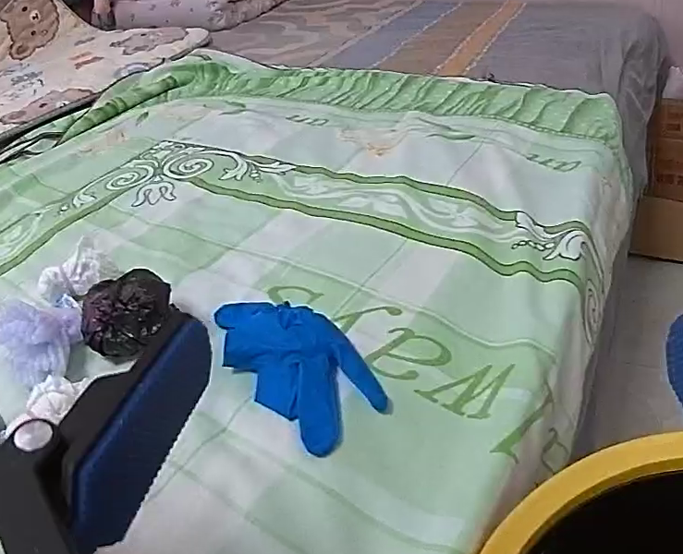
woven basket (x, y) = Woven basket not found
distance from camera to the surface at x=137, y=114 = 0.956 m
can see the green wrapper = No
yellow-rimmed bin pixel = x=494, y=552
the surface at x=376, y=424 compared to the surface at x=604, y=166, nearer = The surface at x=376, y=424
